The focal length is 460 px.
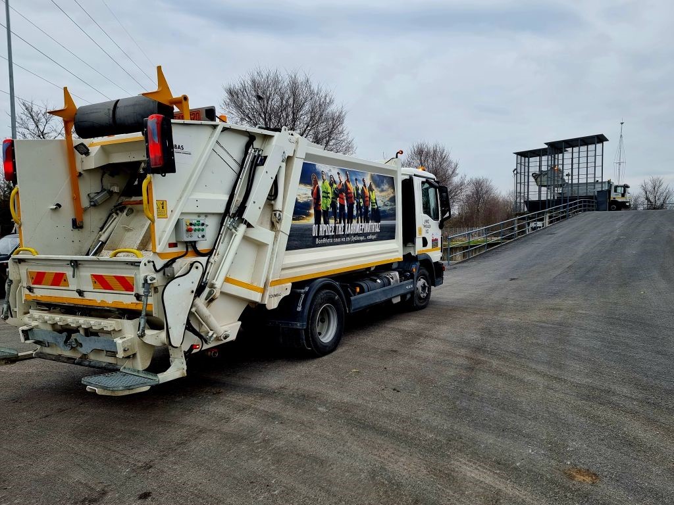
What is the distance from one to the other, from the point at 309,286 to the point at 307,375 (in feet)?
3.84

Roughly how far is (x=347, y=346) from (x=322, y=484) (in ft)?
11.3

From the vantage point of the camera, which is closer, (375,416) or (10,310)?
(375,416)

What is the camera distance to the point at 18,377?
5367 millimetres

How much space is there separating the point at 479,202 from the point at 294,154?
5187cm

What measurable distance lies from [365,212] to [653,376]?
14.2ft

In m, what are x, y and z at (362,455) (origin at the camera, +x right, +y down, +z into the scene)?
(0.19, 1.53, 3.42)

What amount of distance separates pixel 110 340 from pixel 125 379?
0.49 metres

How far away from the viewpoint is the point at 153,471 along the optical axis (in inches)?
128

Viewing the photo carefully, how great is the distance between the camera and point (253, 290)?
5070 mm

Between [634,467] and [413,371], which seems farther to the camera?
[413,371]

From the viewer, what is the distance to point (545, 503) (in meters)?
2.82

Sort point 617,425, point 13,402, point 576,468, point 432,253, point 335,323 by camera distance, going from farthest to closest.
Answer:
point 432,253, point 335,323, point 13,402, point 617,425, point 576,468

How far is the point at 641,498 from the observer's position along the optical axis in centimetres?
286

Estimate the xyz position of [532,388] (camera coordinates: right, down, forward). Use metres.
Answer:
(2.03, 1.42, 4.75)

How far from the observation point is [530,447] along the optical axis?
352 cm

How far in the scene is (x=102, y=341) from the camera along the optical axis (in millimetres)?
4309

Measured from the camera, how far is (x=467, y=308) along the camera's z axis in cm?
927

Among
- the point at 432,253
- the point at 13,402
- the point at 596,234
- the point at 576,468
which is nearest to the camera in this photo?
the point at 576,468

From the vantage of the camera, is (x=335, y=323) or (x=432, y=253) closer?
(x=335, y=323)

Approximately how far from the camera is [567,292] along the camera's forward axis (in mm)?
10625

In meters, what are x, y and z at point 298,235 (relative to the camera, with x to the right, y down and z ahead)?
(-0.49, -0.22, 5.84)

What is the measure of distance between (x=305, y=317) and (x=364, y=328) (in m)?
2.28
